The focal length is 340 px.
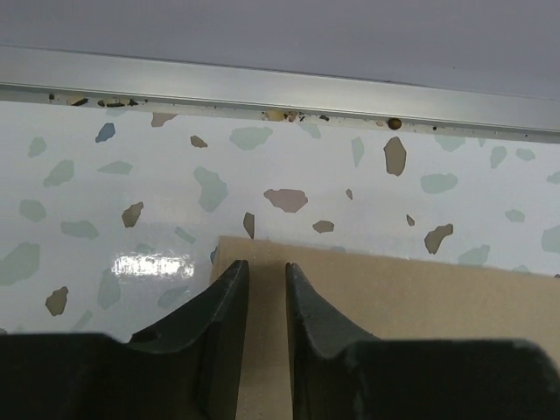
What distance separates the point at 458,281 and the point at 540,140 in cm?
10.7

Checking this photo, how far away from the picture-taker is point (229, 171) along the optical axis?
0.165m

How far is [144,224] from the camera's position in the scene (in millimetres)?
157

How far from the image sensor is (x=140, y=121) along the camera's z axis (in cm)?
16.2

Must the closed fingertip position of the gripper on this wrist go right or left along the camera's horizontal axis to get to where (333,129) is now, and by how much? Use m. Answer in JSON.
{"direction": "right", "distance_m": 0.033}

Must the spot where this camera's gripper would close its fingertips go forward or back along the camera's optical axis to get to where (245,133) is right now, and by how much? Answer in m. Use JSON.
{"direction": "forward", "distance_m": 0.020}

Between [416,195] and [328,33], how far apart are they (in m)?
0.092

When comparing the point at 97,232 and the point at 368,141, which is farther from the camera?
the point at 368,141

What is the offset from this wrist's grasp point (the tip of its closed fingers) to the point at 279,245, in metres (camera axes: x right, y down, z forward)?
(0.005, -0.009, 0.015)

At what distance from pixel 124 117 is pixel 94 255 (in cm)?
6.6

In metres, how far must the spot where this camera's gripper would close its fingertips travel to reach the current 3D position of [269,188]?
0.041

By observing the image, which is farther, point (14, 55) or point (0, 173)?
point (14, 55)

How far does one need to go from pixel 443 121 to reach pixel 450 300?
10.4 cm

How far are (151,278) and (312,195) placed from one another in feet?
0.278

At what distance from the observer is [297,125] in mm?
172

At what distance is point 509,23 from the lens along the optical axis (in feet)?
0.504

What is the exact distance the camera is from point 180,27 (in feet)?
0.532

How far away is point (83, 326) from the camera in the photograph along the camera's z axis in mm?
148

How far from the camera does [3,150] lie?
5.99 inches

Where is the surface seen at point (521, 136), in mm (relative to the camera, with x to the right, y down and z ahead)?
(141, -46, 203)

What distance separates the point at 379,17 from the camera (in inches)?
6.02

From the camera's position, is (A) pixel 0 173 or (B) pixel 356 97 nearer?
(A) pixel 0 173

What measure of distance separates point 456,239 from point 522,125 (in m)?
0.092

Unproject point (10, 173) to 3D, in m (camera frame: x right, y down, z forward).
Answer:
(-0.124, -0.018, 0.152)

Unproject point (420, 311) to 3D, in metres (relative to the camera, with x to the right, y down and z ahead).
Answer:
(0.067, 0.049, 0.169)
